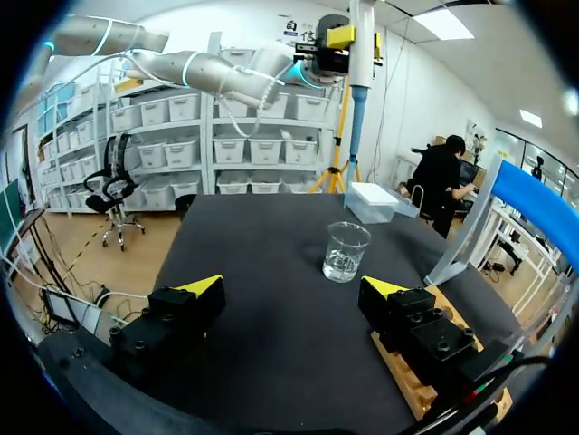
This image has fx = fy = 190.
In this image, the depth of point column 334, row 230 is roughly 28.5 cm.
The camera sees point column 422, row 111 at a depth of 217.5 cm.
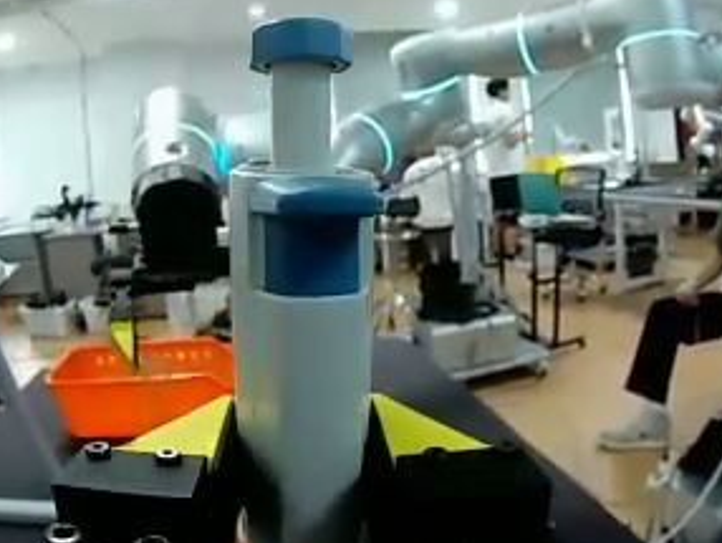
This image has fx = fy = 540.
In this image, the depth of point column 339, row 501 is roughly 9.1 cm.
The camera sees point column 61, row 334 at a depth of 353.3 cm.
